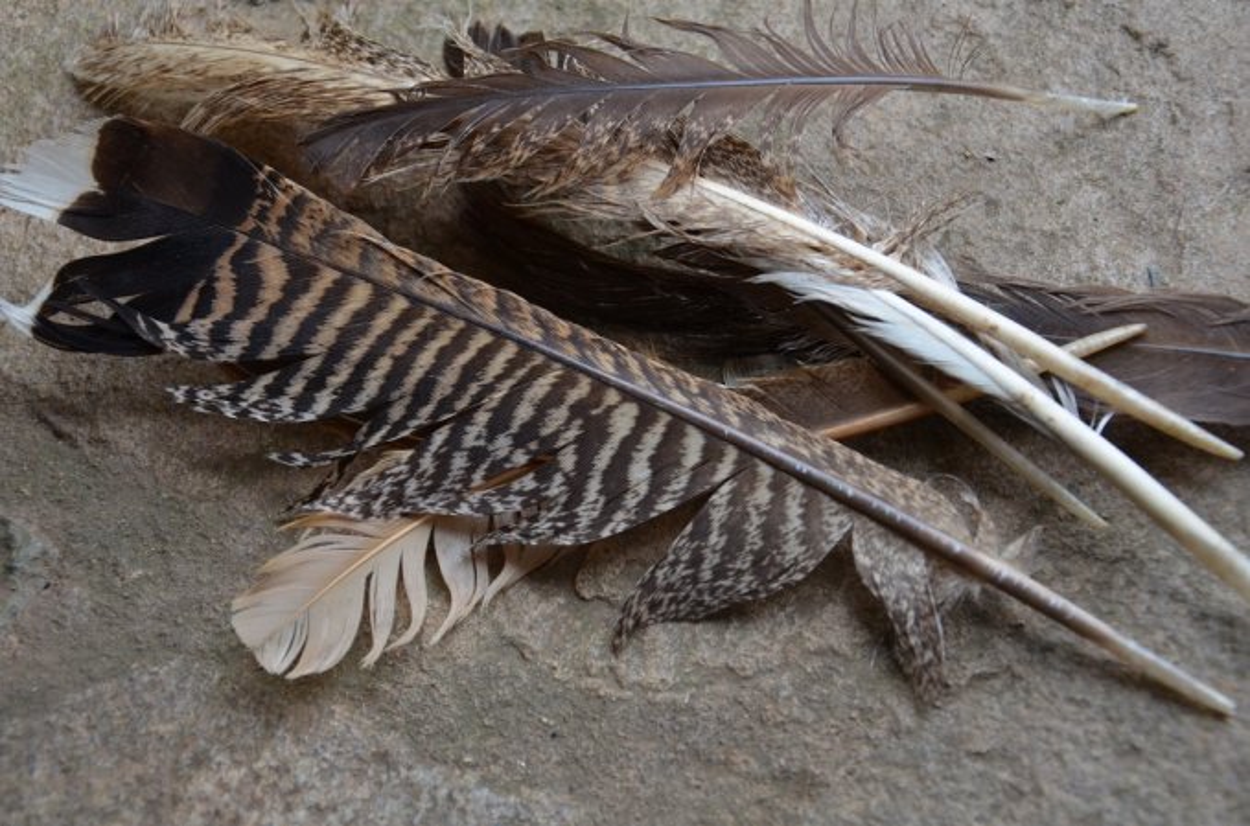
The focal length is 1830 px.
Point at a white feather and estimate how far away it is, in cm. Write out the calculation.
Pixel: (365, 585)
Edge pixels: (236, 626), (553, 549)
Apparent size = √((553 - 236)² + (626 - 549)²) = 326 px
Physical size ≈ 6.7 cm
Depth = focal length · physical size / apparent size = 1830 · 6.7 / 326 = 37.6 cm
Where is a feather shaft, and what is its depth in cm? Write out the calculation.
Pixel: (991, 328)
Edge pixels: (704, 179), (1239, 455)
Apparent size = √((1239 - 704)² + (455 - 179)²) = 602 px
Physical size ≈ 12.7 cm
Depth = focal length · physical size / apparent size = 1830 · 12.7 / 602 = 38.6 cm
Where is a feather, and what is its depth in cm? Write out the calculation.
Pixel: (243, 78)
Edge pixels: (70, 70), (435, 78)
Apparent size = √((435 - 70)² + (78 - 70)²) = 365 px
Physical size ≈ 8.5 cm
Depth = focal length · physical size / apparent size = 1830 · 8.5 / 365 = 42.6 cm
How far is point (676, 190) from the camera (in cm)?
40.6
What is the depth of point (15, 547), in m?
0.382
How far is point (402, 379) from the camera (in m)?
0.381
